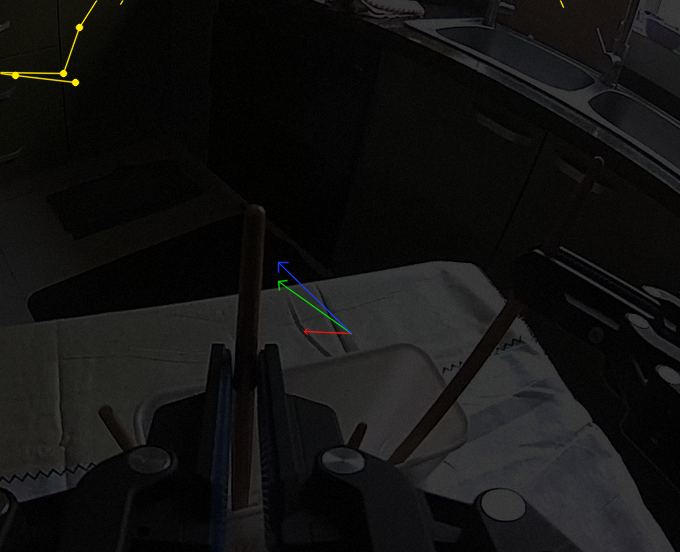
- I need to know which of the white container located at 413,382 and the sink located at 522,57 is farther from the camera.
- the sink
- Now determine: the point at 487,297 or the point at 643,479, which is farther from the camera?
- the point at 643,479
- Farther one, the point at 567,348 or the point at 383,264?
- the point at 383,264
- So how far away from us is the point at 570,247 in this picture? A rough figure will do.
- about 35 inches
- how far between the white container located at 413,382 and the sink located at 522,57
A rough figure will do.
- about 47 inches
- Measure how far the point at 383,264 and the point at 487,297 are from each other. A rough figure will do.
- about 30 inches
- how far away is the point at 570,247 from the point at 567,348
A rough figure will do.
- about 9 inches
